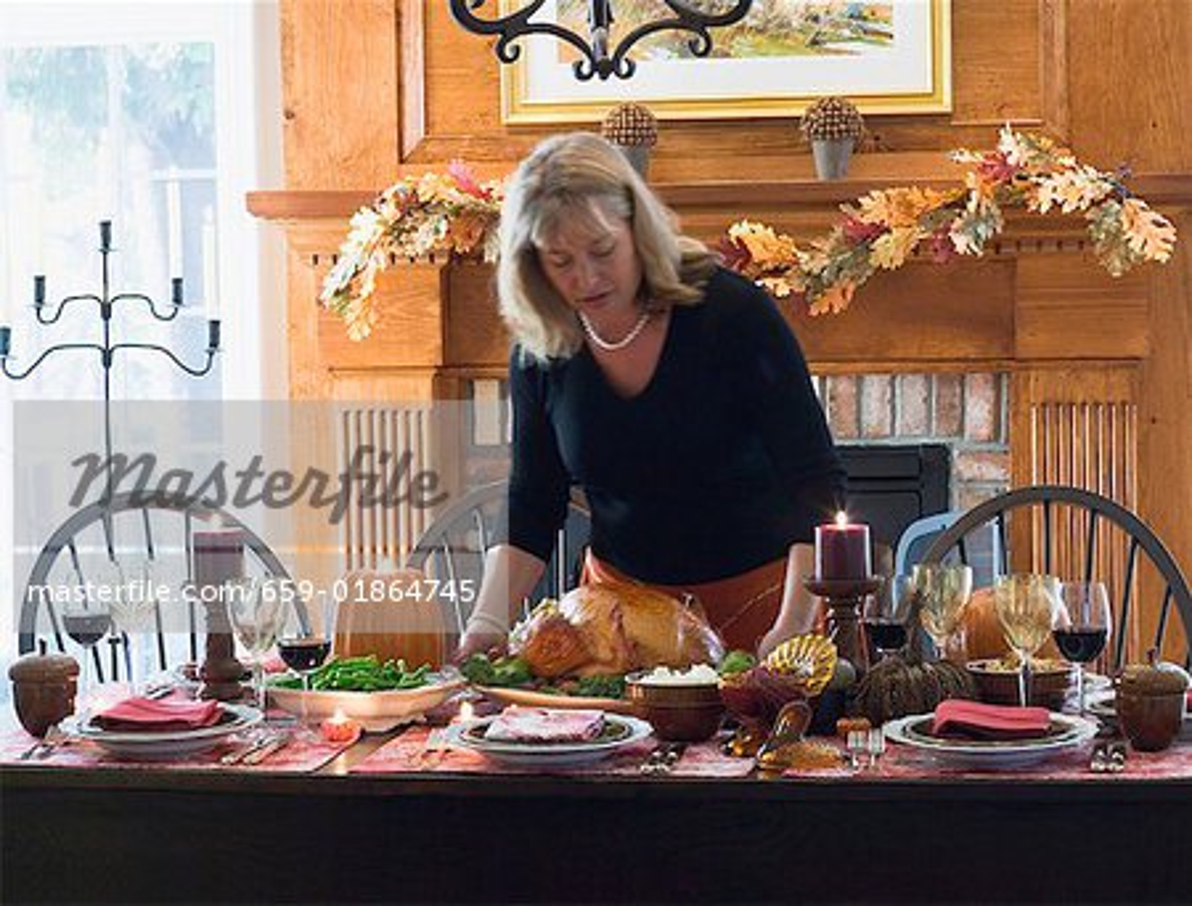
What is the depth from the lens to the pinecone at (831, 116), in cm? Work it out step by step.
Opposite edges: (799, 121), (863, 121)
Real size across the view ≈ 12.6 cm
Size in pixels = 863 − 799 = 64 px
Focal length ≈ 1980 px
Distance from the camera = focal length × real size / size in pixels = 1980 × 12.6 / 64 = 389.8 cm
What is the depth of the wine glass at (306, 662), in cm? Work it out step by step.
Opposite edges: (278, 647), (330, 647)
Real size across the view ≈ 5.6 cm
Size in pixels = 330 − 278 = 52 px
Distance from the camera = focal length × real size / size in pixels = 1980 × 5.6 / 52 = 213.2 cm
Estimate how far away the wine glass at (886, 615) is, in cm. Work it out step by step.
Opposite edges: (894, 575), (881, 654)
Real size across the view ≈ 8.8 cm
Size in pixels = √((894 − 881)² + (654 − 575)²) = 80 px
Distance from the camera = focal length × real size / size in pixels = 1980 × 8.8 / 80 = 217.8 cm
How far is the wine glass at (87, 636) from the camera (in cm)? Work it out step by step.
Opposite edges: (74, 577), (104, 684)
Real size across the view ≈ 12.9 cm
Size in pixels = √((104 − 74)² + (684 − 577)²) = 111 px
Distance from the camera = focal length × real size / size in pixels = 1980 × 12.9 / 111 = 230.1 cm
